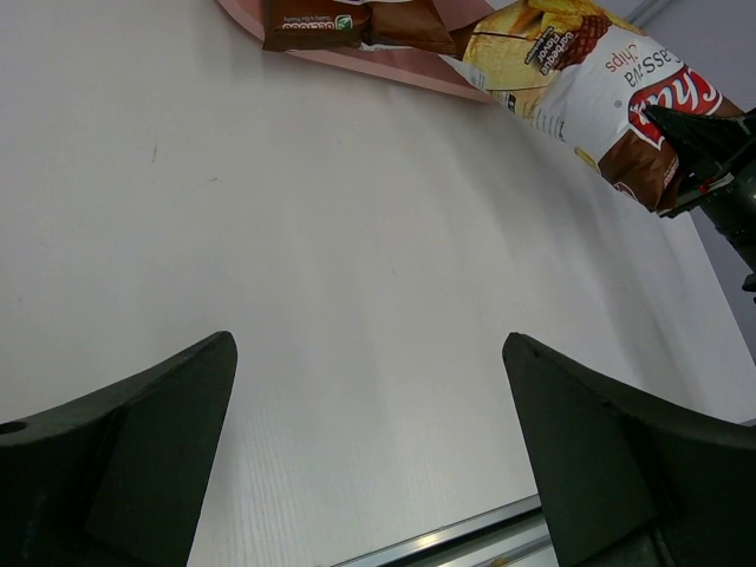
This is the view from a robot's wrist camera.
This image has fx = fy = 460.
[request] tcp to the brown bag at [298, 24] along the approach axis, how far
1: 17.9 cm
2: 31.8 cm
3: 56.3 cm
[reply] 2
[request] Is the brown bag at [298, 24] located on the left relative to the gripper in this image?
1: No
2: Yes
[reply] 2
